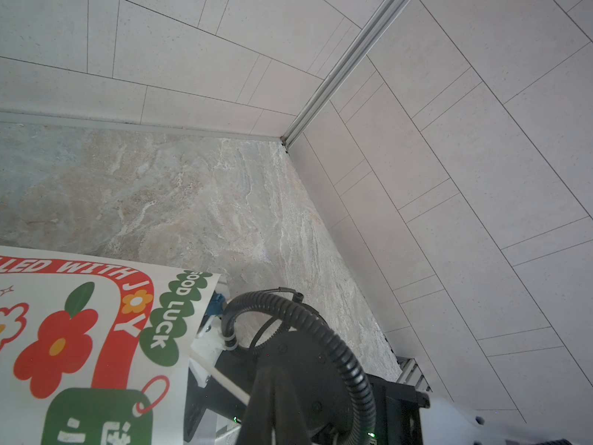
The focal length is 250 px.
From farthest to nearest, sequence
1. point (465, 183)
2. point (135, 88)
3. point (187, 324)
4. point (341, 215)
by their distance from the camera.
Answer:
point (341, 215), point (465, 183), point (135, 88), point (187, 324)

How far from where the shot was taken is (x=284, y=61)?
1.977ft

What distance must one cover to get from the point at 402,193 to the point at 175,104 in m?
0.584

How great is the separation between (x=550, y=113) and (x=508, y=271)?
0.943 feet

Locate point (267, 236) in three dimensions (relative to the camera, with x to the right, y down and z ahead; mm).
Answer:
(-73, 32, 575)

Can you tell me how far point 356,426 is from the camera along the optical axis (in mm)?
137

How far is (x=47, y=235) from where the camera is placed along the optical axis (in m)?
0.311

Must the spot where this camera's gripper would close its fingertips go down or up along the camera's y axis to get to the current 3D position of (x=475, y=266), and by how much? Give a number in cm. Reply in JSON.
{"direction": "down", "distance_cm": 4.1}

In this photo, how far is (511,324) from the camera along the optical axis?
579 millimetres

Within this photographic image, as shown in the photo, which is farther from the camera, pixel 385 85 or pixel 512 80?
pixel 385 85

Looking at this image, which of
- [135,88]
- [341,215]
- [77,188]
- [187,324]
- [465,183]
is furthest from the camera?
[341,215]

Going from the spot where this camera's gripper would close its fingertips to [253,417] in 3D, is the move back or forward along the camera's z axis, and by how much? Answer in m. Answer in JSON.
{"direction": "back", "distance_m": 0.026}

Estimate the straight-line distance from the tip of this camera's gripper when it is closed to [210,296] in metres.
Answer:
0.110

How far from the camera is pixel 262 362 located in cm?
15.9

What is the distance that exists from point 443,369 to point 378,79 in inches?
28.37

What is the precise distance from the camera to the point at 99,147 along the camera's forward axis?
0.418 meters

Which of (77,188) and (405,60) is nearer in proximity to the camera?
(77,188)

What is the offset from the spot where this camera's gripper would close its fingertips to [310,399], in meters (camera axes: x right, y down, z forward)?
(0.019, 0.046, 0.058)

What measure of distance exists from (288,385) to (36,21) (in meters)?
0.522

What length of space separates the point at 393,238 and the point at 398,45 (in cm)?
44.0

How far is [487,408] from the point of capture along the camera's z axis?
0.625m

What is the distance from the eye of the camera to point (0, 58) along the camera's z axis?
0.320 metres

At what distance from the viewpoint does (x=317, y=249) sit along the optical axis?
670 mm

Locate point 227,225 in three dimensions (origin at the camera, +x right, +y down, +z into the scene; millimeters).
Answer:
(-150, 7, 517)

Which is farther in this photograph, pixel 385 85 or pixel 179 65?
pixel 385 85

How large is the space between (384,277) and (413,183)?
0.256m

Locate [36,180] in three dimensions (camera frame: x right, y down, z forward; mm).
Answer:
(-388, -59, 333)
